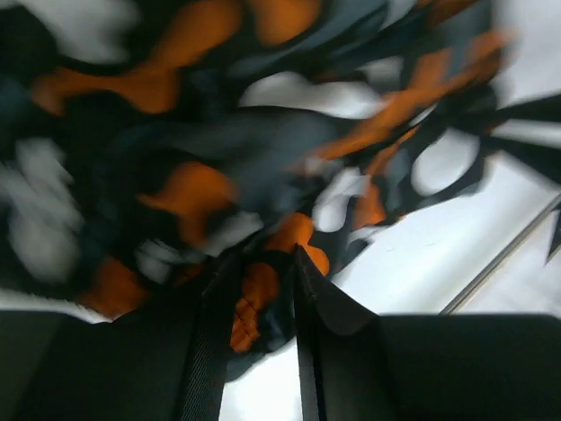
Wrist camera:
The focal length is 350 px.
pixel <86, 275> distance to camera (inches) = 5
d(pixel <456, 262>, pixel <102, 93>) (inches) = 14
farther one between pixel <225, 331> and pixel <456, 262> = pixel <456, 262>
